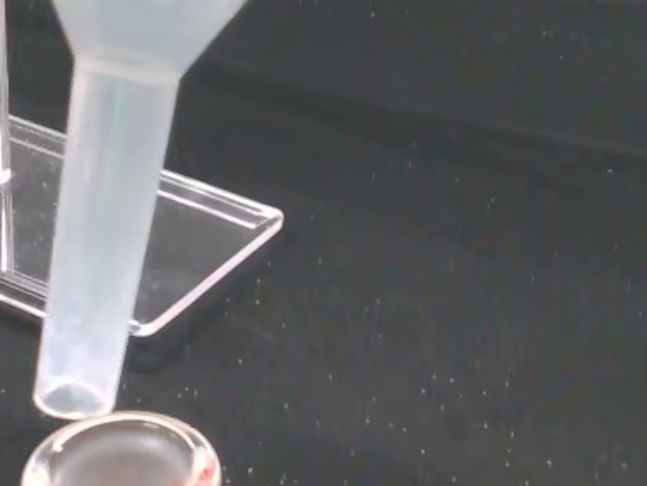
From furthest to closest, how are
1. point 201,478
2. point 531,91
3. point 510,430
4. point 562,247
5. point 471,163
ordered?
point 531,91 > point 471,163 > point 562,247 > point 510,430 > point 201,478

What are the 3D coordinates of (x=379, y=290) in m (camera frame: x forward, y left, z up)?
(0.371, -0.020, -0.017)

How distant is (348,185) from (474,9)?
0.293 metres

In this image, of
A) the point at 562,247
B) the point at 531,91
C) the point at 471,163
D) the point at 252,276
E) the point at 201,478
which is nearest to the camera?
the point at 201,478

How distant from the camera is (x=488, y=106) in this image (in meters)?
0.540

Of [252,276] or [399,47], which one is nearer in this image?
[252,276]

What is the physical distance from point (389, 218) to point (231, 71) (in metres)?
0.158

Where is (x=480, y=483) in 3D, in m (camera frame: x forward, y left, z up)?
(0.288, -0.043, -0.067)

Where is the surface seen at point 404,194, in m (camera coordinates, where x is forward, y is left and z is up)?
(0.440, -0.034, 0.020)

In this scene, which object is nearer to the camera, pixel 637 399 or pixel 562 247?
pixel 637 399

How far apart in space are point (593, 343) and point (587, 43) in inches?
13.47

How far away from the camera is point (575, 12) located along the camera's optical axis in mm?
709

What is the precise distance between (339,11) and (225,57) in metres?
0.122

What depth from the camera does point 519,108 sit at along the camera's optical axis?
0.543 m

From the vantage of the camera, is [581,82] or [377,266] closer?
[377,266]

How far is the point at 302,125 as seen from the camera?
48.8 cm

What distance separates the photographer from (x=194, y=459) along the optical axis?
0.492 ft

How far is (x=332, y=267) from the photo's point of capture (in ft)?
1.246

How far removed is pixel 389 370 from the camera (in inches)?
12.94

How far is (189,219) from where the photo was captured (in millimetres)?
388

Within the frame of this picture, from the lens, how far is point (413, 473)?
0.946 feet

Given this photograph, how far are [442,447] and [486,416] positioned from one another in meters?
0.023

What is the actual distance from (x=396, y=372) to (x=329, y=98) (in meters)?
0.224
